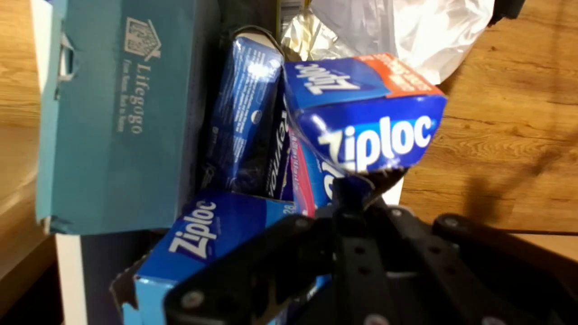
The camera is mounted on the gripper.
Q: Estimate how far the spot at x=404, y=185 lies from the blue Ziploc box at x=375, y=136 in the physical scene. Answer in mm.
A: Around 951 mm, point to point.
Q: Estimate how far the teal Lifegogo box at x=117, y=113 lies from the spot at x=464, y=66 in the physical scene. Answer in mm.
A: Around 953 mm, point to point.
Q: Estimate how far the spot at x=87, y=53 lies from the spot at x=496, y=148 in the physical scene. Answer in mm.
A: Around 1120 mm, point to point.
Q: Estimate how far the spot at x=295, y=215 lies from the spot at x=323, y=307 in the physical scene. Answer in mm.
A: Around 43 mm, point to point.
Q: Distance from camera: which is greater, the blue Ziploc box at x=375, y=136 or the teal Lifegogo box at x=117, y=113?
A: The teal Lifegogo box is deeper.
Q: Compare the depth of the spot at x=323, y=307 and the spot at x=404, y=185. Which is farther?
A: The more distant is the spot at x=404, y=185.
